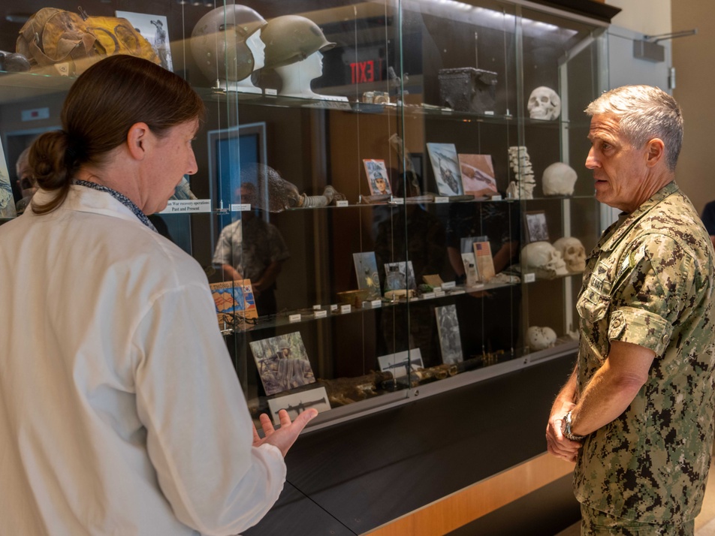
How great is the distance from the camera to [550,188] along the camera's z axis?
3802 mm

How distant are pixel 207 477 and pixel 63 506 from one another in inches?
9.1

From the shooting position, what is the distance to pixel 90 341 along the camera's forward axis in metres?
0.95

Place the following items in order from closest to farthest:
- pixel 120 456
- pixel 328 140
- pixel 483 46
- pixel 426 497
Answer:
pixel 120 456, pixel 426 497, pixel 328 140, pixel 483 46

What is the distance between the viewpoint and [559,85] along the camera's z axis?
12.7 feet

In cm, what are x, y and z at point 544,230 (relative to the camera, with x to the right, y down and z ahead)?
(106, -22, 382)

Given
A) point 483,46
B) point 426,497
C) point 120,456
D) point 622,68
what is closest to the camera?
point 120,456

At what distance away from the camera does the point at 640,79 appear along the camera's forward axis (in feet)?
14.2

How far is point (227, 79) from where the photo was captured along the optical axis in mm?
2369

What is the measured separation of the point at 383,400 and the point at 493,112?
64.0 inches

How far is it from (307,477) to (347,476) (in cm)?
14

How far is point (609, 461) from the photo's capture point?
62.8 inches

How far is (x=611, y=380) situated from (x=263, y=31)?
1.81m

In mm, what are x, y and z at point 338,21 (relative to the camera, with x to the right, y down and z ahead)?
(-81, -1051, 2880)

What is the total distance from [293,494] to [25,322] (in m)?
1.37

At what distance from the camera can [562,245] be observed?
390cm

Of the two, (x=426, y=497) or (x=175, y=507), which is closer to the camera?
(x=175, y=507)

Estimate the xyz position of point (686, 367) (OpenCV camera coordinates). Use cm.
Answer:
(75, 23, 153)

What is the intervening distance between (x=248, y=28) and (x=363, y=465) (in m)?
1.63

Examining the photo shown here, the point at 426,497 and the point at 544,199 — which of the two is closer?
the point at 426,497

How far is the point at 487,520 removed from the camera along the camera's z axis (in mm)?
2444

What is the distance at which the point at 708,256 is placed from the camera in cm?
152
